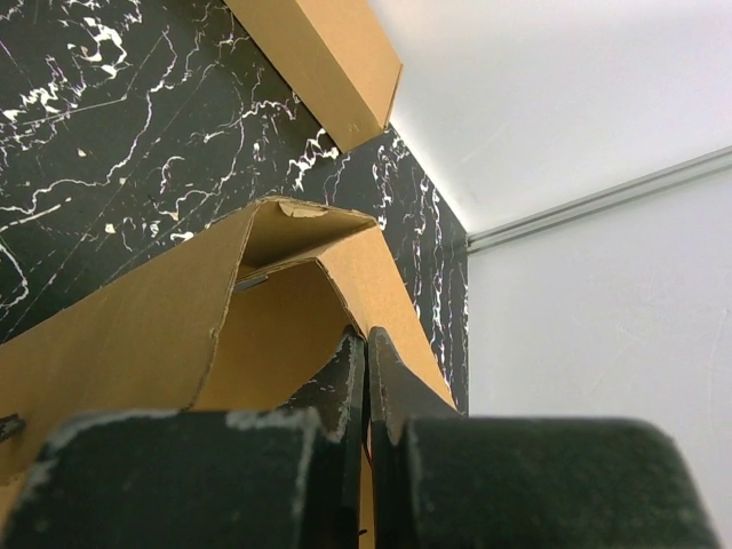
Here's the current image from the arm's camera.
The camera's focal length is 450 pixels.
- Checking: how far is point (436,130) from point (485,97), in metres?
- Approx. 0.092m
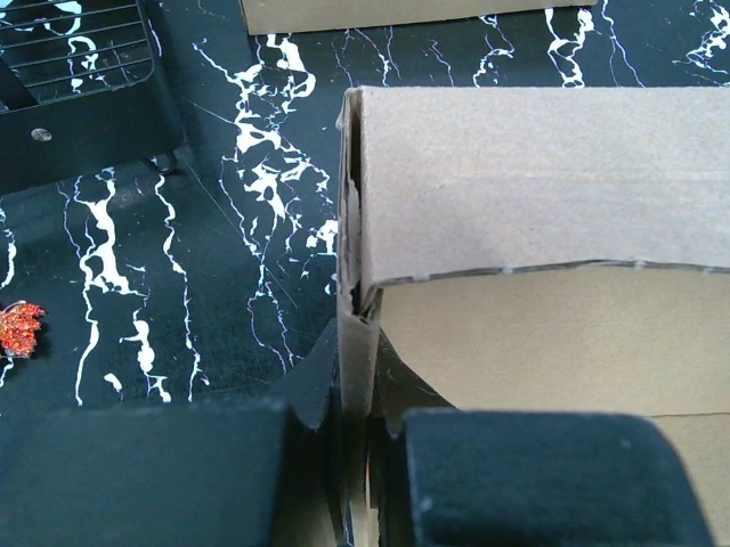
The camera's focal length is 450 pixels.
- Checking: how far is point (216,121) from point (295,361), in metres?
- Approx. 0.164m
